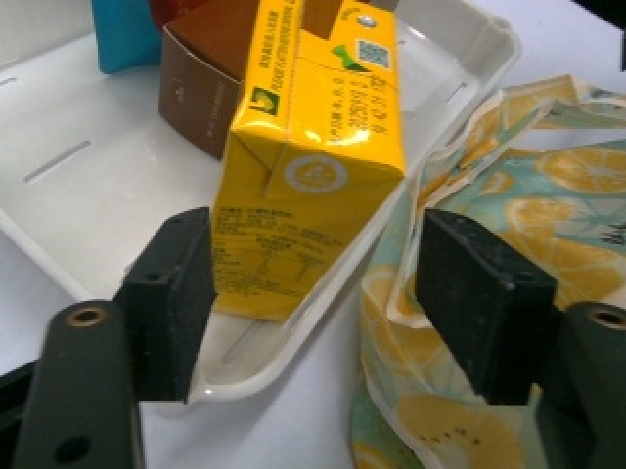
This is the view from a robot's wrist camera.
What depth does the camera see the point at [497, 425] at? I'd say 0.125m.
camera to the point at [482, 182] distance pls It's about 0.187m away.
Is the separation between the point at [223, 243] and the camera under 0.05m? nope
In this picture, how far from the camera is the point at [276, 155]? Roughly 0.094m.
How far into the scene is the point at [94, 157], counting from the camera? It's roughly 0.194m from the lens.
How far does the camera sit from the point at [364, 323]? I'd say 0.164m.
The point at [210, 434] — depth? Estimated at 0.155m.
